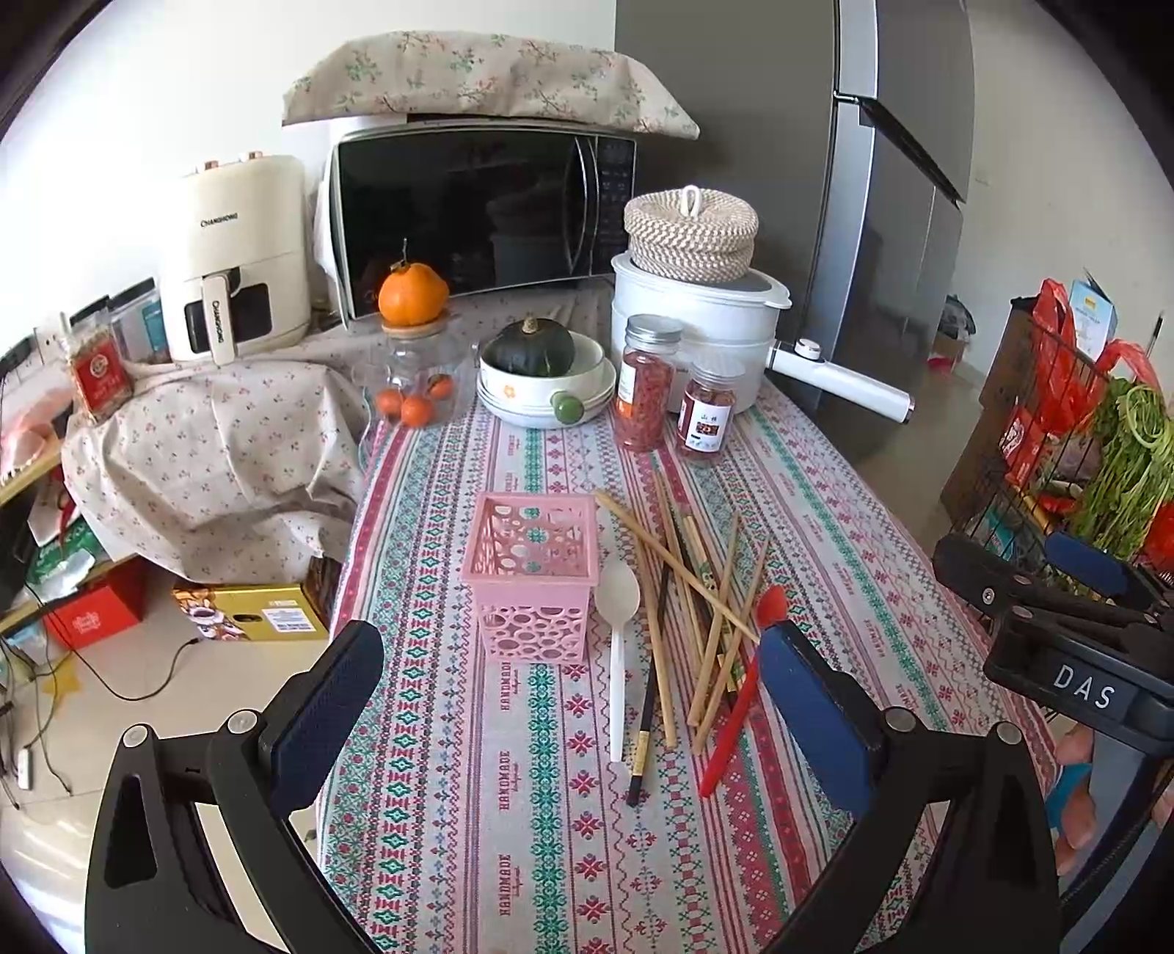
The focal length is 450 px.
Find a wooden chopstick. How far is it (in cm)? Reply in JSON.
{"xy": [731, 548], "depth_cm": 39.7}
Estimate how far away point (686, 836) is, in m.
0.21
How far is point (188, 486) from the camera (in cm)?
46.0
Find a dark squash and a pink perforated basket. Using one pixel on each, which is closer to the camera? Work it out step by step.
Dark squash: at (536, 346), depth: about 50.3 cm
Pink perforated basket: at (532, 558), depth: about 33.6 cm
Comparison: 33.6 < 50.3
Closer: pink perforated basket
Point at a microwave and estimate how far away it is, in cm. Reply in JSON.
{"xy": [499, 203], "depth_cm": 53.2}
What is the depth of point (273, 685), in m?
0.56
